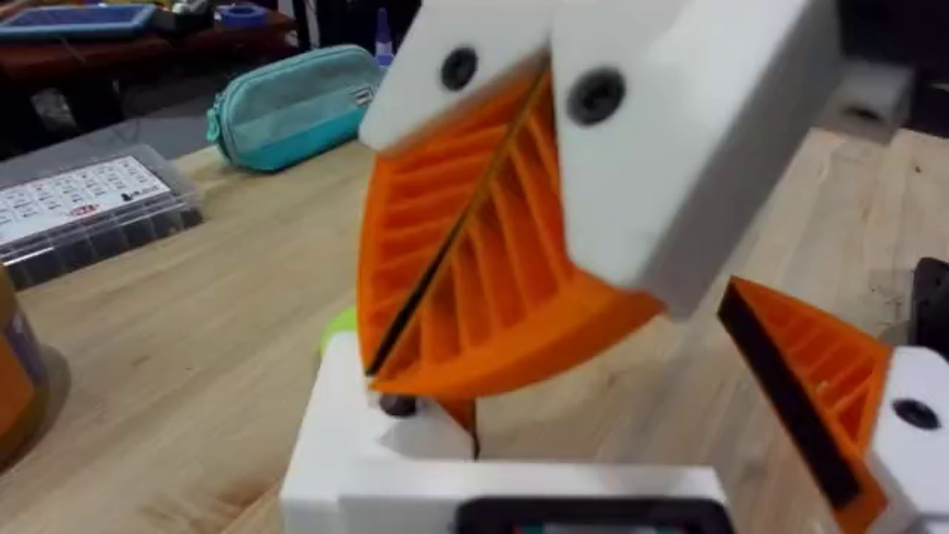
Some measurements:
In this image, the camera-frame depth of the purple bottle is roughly 75.6 cm.
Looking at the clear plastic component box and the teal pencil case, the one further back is the teal pencil case.
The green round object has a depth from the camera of 38.7 cm.
